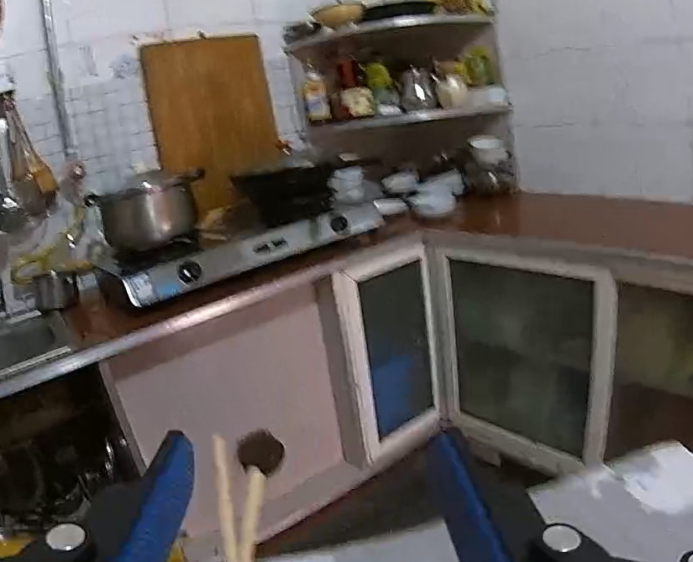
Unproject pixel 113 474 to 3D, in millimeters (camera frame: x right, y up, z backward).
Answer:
(-619, -518, -1218)

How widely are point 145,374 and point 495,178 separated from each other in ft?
4.226

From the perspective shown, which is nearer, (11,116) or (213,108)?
(11,116)

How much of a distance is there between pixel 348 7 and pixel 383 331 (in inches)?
41.23

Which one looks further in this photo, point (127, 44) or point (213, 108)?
point (213, 108)

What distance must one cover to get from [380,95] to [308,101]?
0.255 meters

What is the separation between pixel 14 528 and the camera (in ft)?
3.299

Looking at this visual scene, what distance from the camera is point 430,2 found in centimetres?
158.4

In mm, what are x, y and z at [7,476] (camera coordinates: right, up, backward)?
(-956, -553, -1161)

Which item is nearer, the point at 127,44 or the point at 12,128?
the point at 12,128

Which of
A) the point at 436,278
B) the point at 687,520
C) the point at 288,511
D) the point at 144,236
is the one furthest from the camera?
the point at 436,278

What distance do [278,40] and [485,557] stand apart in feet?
6.130

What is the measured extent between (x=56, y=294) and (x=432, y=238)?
1022mm

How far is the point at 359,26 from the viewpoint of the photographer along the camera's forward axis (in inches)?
60.92

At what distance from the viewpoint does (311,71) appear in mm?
1766

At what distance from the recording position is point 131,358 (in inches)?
38.66

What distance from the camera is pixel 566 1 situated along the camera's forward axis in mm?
1378

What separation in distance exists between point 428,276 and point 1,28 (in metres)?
1.438

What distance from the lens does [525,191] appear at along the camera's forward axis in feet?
5.684

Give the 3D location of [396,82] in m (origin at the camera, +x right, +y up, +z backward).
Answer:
(0.187, 0.711, -1.758)

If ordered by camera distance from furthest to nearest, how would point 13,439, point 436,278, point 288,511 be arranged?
point 436,278
point 288,511
point 13,439

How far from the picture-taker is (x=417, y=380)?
59.12 inches

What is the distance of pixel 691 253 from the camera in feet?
2.946
